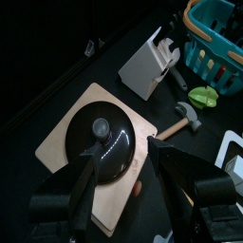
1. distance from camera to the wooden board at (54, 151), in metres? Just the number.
0.25
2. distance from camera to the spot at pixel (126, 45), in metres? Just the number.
0.58
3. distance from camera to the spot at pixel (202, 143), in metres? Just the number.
0.43
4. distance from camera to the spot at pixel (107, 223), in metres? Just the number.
0.21
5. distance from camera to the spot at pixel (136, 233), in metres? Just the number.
0.33
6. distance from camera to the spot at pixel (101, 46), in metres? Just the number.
0.54
